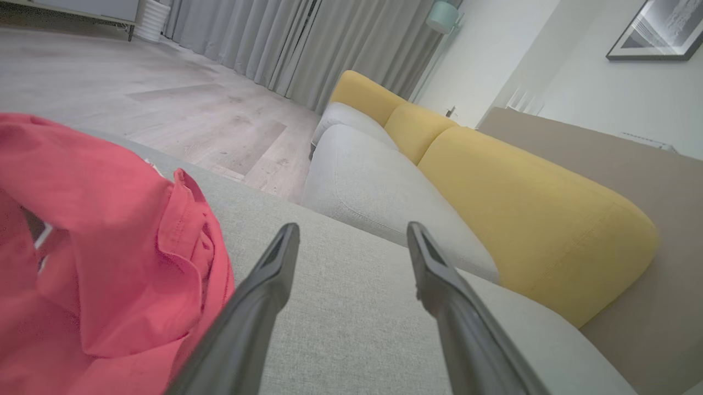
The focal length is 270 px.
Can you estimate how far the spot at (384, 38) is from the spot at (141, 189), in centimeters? approx 364.0 cm
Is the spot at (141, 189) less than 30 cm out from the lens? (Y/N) Y.
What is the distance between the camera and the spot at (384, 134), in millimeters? 2003 mm.
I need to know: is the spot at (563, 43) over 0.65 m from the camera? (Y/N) Y.
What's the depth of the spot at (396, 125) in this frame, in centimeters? Looks like 233.5 cm.
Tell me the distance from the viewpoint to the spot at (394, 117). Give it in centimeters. 256.0 cm.
